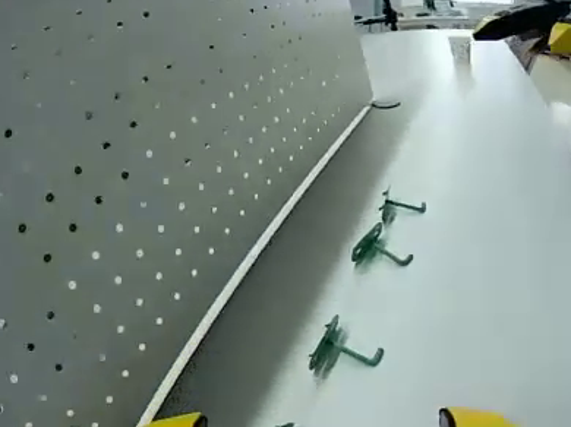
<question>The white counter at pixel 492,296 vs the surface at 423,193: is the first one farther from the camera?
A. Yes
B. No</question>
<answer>B.</answer>
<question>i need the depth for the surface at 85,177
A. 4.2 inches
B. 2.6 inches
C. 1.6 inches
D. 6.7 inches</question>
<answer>D.</answer>
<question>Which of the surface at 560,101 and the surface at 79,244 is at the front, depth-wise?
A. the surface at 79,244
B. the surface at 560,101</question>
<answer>A.</answer>
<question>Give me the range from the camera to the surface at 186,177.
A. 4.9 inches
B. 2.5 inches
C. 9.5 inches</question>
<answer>C.</answer>
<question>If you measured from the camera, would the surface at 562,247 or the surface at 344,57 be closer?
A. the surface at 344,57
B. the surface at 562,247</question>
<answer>B.</answer>
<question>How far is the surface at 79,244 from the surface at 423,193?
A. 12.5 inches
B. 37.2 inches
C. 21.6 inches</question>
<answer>A.</answer>
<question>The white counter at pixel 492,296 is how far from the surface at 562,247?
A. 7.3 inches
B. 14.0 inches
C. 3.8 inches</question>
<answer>C.</answer>
